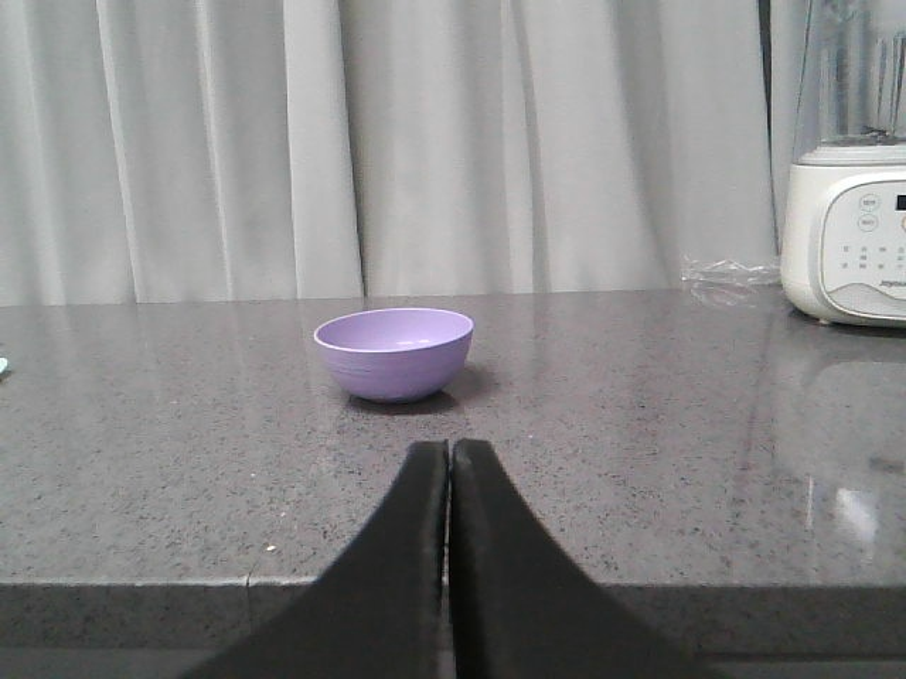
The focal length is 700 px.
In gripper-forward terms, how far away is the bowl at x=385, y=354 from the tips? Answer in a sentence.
For the fingertips to be even with the bowl at x=385, y=354, the arm must advance 0.377m.

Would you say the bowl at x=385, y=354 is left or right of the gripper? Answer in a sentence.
Relative to the end effector, the bowl at x=385, y=354 falls on the left.

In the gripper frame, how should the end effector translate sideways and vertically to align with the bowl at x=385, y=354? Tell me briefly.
Shift 0.044m left and 0.144m down.

